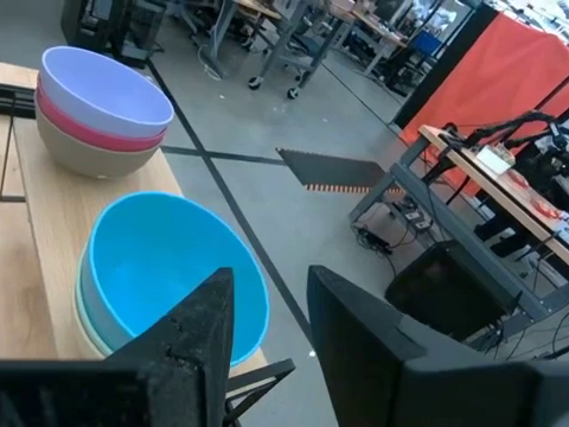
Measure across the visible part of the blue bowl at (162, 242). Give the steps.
Actual span: about 13.8 cm
Opposite edges: (83, 264), (265, 288)
Span in pixels = sqrt((265 - 83)^2 + (288 - 264)^2) = 184 px
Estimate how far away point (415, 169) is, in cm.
300.4
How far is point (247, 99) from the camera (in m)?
3.60
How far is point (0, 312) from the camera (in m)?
0.46
